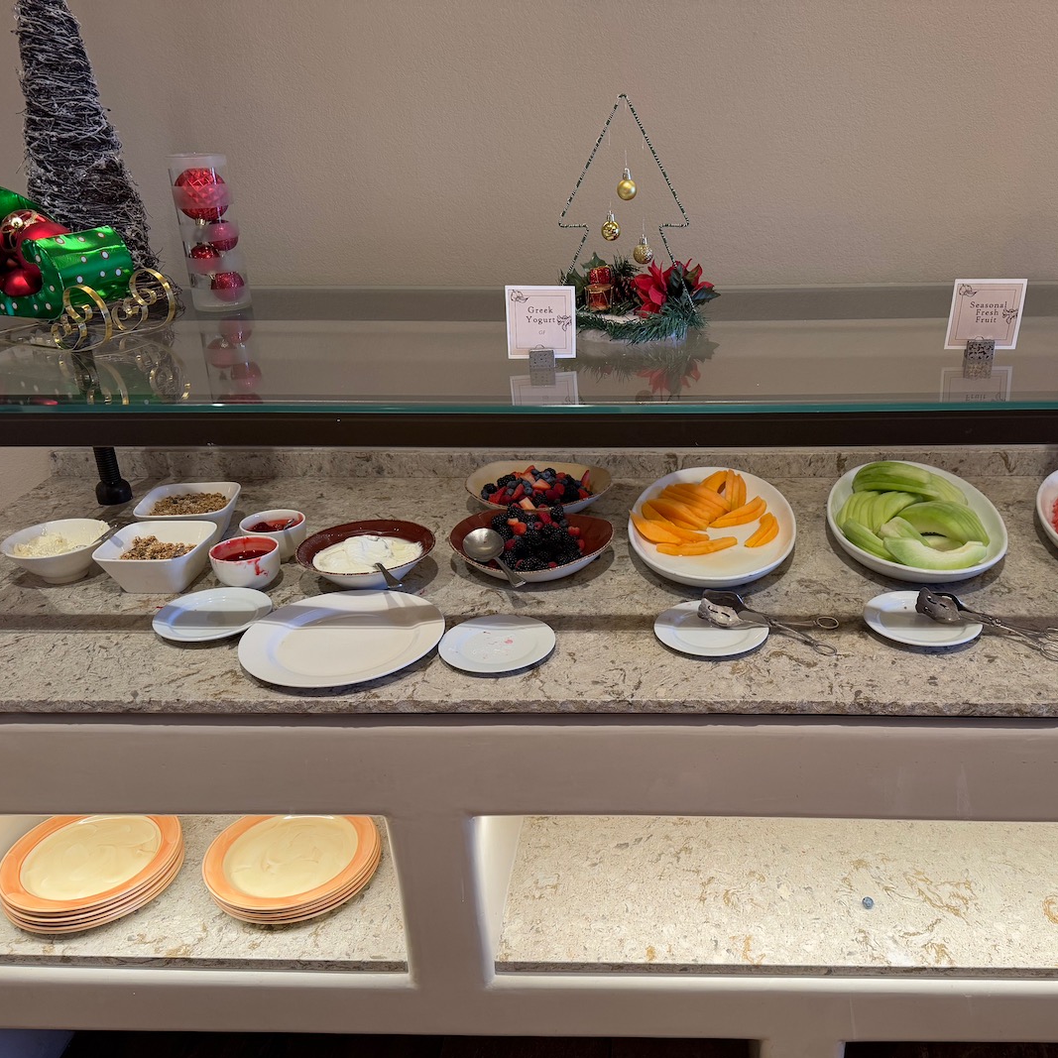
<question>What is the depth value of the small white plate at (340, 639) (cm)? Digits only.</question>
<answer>181.6</answer>
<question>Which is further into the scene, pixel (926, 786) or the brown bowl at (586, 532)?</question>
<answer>brown bowl at (586, 532)</answer>
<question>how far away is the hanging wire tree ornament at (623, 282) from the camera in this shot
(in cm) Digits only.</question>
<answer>185.6</answer>
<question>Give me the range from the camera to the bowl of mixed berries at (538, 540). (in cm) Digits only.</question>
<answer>191.7</answer>
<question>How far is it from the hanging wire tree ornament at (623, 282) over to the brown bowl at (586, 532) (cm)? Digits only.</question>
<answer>39.8</answer>
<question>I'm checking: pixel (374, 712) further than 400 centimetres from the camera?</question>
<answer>No.</answer>
